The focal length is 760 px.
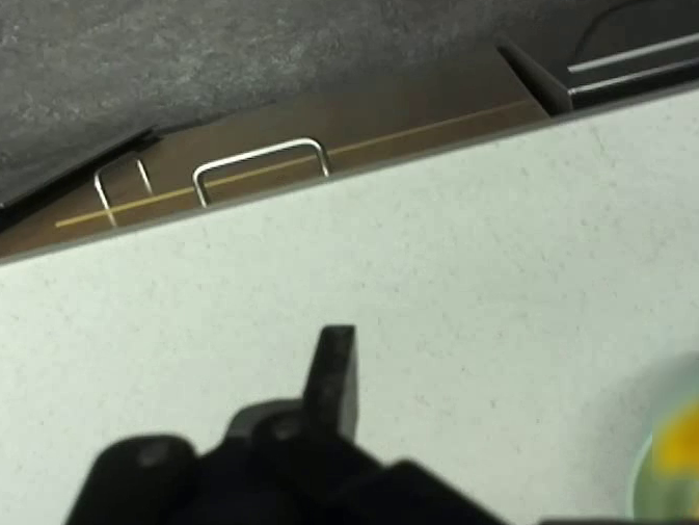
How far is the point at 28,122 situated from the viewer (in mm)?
1526

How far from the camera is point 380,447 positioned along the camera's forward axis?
0.55 metres

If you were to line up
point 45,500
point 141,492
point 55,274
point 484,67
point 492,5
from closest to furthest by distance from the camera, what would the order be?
point 141,492
point 55,274
point 45,500
point 484,67
point 492,5

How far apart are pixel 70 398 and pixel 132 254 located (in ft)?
0.41

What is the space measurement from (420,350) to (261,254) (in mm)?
126

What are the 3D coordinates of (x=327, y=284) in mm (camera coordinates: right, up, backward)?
(-14, -15, -513)

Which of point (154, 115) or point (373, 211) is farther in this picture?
point (154, 115)

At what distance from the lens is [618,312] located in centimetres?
49.5

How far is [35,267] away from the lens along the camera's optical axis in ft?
1.76

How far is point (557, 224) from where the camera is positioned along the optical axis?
479 mm

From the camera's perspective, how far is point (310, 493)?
10.0cm

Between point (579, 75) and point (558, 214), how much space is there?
0.14 meters

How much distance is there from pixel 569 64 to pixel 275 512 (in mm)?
564

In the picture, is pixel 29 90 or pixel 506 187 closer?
pixel 506 187

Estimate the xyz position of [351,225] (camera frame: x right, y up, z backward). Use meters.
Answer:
(0.002, 0.024, -0.497)

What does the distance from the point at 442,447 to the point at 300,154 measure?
247 mm

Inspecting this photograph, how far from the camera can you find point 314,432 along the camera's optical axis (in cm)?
11.6

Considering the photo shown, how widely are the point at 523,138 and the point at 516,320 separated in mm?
123

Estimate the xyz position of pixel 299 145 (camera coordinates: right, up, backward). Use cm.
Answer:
(-3.9, 9.5, -61.8)

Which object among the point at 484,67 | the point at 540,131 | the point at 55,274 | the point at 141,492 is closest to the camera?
the point at 141,492

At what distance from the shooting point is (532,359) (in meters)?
0.51

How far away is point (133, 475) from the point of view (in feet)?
0.35

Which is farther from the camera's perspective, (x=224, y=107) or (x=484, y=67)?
(x=224, y=107)
